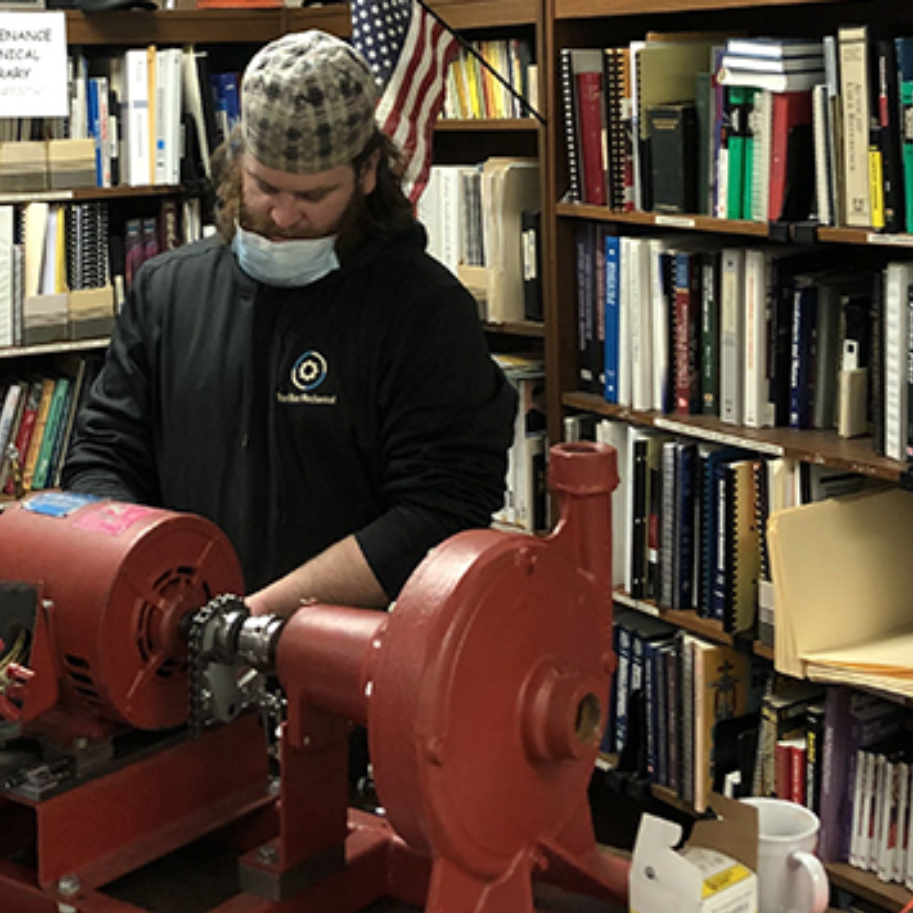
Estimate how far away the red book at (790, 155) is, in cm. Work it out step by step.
Edges: (794, 92), (789, 221)
Real size ≈ 21.8 cm
Size in pixels = √((794 - 789)² + (221 - 92)²) = 129 px
Focal length ≈ 1710 px
Depth = focal length · real size / size in pixels = 1710 · 21.8 / 129 = 289.0 cm
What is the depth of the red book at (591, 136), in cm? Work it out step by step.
Edges: (587, 49), (592, 204)
Real size ≈ 30.3 cm
Size in pixels = √((592 - 587)² + (204 - 49)²) = 155 px
Depth = focal length · real size / size in pixels = 1710 · 30.3 / 155 = 334.3 cm
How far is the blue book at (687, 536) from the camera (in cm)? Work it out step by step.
Edges: (689, 444), (684, 609)
Real size ≈ 31.3 cm
Size in pixels = √((689 - 684)² + (609 - 444)²) = 165 px
Depth = focal length · real size / size in pixels = 1710 · 31.3 / 165 = 324.4 cm
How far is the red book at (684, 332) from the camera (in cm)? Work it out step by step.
Edges: (682, 251), (684, 413)
Real size ≈ 30.3 cm
Size in pixels = √((684 - 682)² + (413 - 251)²) = 162 px
Depth = focal length · real size / size in pixels = 1710 · 30.3 / 162 = 319.8 cm
